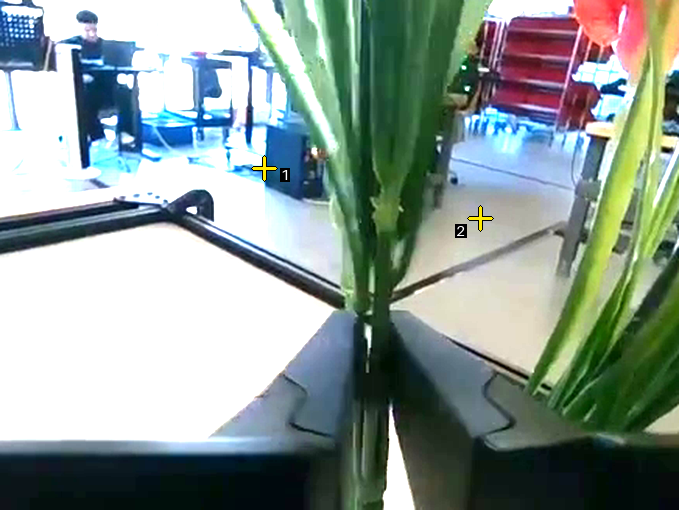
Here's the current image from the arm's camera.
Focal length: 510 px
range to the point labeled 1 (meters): 3.7
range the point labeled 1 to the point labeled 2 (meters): 1.6
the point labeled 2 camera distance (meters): 3.5
